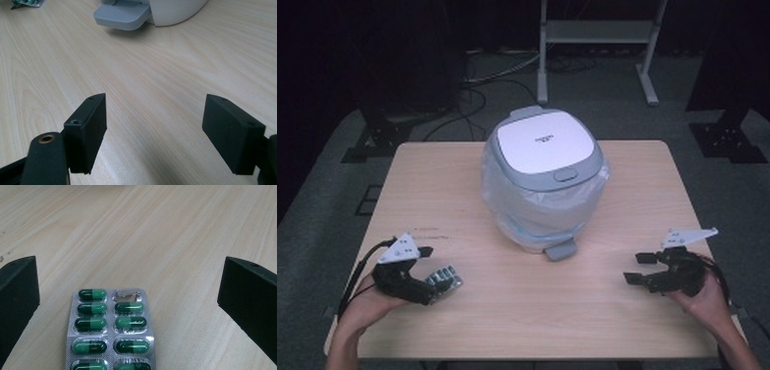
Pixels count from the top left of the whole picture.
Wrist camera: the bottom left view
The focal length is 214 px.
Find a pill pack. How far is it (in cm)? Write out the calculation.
Pixel: (110, 328)
Endpoints: (68, 329), (151, 329)
Span in pixels = 151 - 68 = 83 px
Real span ≈ 5.9 cm
Distance from the camera = focal length × real span / span in pixels = 214 × 5.9 / 83 = 15.2 cm
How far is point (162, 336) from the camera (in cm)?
15.6
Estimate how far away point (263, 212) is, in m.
0.226
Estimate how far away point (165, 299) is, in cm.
17.2
